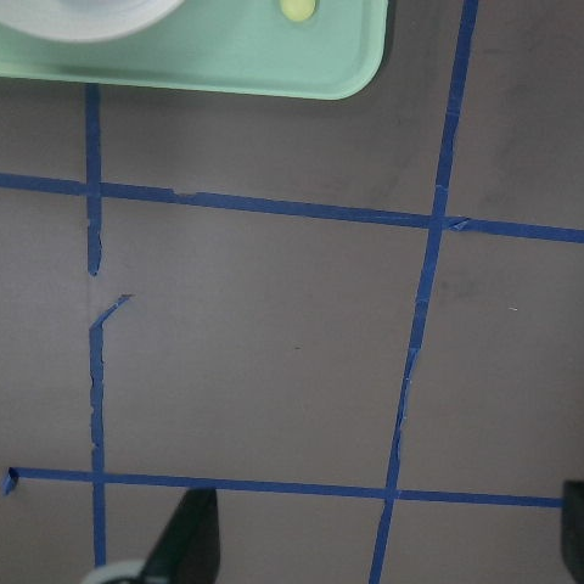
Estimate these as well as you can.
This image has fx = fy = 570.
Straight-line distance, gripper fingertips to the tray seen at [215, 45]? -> roughly 31.2 cm
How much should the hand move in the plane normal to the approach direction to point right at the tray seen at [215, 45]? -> left by 9.7 cm, up by 19.5 cm
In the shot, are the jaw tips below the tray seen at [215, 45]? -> yes
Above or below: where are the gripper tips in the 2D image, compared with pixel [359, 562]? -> above
